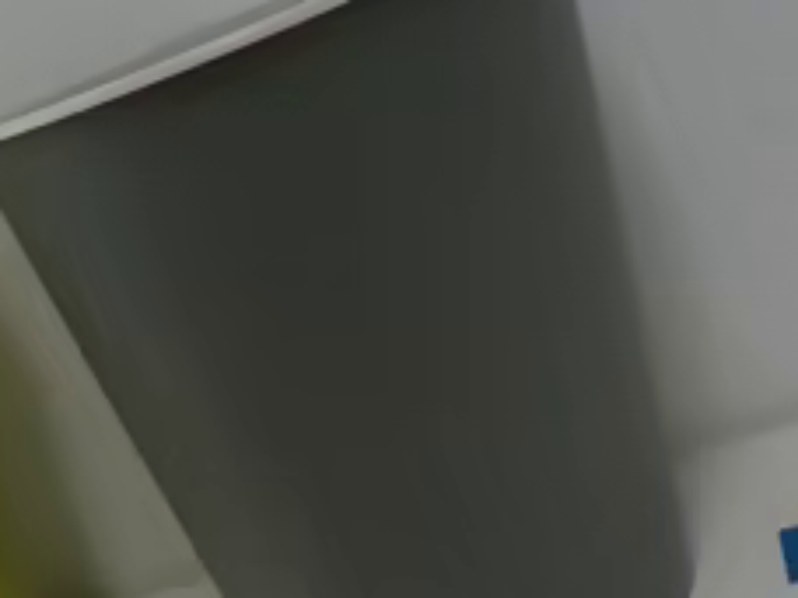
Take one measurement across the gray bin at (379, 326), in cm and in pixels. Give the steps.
Actual span ≈ 16.2 cm
Edges: (154, 472), (629, 276)
Span in pixels = √((629 - 154)² + (472 - 276)²) = 514 px
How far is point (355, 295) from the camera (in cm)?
38.0
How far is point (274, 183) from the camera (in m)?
0.365
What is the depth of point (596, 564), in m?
0.429
